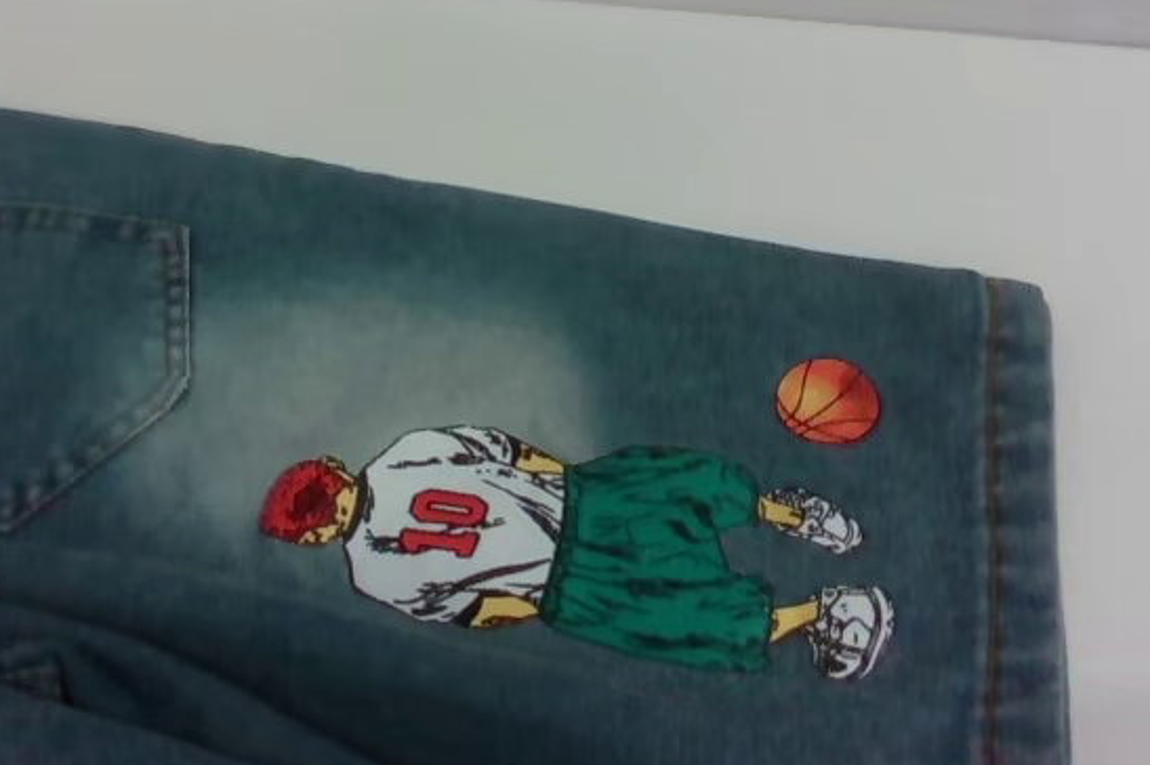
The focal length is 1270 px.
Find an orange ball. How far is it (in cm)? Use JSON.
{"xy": [825, 396], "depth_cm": 35.1}
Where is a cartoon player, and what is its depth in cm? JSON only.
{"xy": [469, 528], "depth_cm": 34.0}
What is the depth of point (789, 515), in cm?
33.0
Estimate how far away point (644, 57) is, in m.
0.46
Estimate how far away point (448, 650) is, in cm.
31.6
